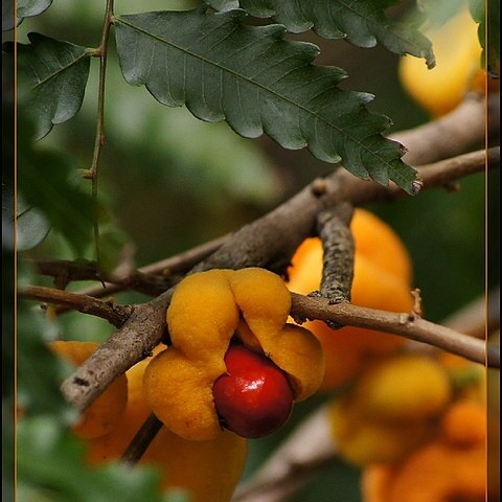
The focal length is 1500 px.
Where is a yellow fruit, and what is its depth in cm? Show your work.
Location: (365, 291)
Edges: (336, 387), (371, 213)
Span in the image = sqrt((371 - 336)^2 + (387 - 213)^2) = 177 px
Physical span ≈ 2.8 cm
Distance = focal length * physical span / span in the image = 1500 * 2.8 / 177 = 23.7 cm
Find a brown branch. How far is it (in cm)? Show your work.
Location: (247, 252)
Edges: (62, 387), (498, 149)
Span in the image = sqrt((498 - 62)^2 + (387 - 149)^2) = 497 px
Physical span ≈ 7.9 cm
Distance = focal length * physical span / span in the image = 1500 * 7.9 / 497 = 23.8 cm
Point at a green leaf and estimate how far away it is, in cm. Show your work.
Location: (256, 87)
Edges: (114, 20), (413, 170)
Span in the image = sqrt((413 - 114)^2 + (170 - 20)^2) = 335 px
Physical span ≈ 4.6 cm
Distance = focal length * physical span / span in the image = 1500 * 4.6 / 335 = 20.6 cm
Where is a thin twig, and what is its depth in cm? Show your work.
Location: (149, 273)
Edges: (59, 311), (226, 240)
Span in the image = sqrt((226 - 59)^2 + (311 - 240)^2) = 181 px
Physical span ≈ 2.8 cm
Distance = focal length * physical span / span in the image = 1500 * 2.8 / 181 = 23.2 cm
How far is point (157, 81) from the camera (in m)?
0.207
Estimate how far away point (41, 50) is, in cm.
20.3
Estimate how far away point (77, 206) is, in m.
0.186
